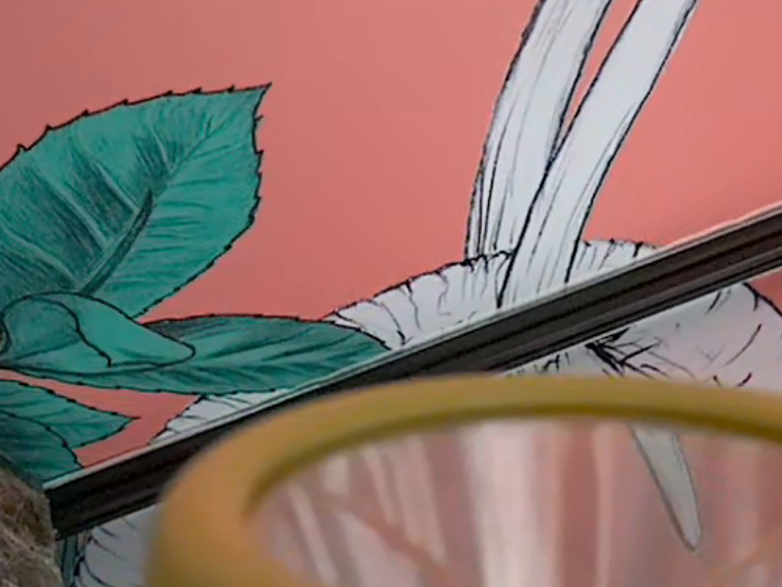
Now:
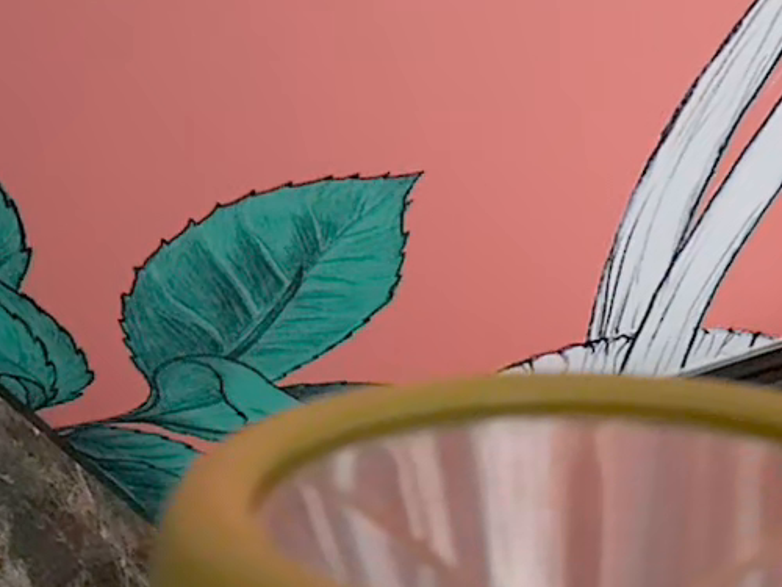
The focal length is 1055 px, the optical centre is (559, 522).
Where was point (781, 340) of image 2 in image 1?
[664, 249]
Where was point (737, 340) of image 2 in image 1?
[619, 251]
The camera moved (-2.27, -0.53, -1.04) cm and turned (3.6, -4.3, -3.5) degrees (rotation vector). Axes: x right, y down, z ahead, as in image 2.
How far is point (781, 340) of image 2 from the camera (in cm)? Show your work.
Same point in image 1: (664, 249)
Lens distortion: small, but non-square pixels can throw off triangulation
Depth ≈ 87.6 cm
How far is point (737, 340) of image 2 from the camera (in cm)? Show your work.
Same point in image 1: (619, 251)
Lens distortion: small, but non-square pixels can throw off triangulation
Depth ≈ 86.1 cm
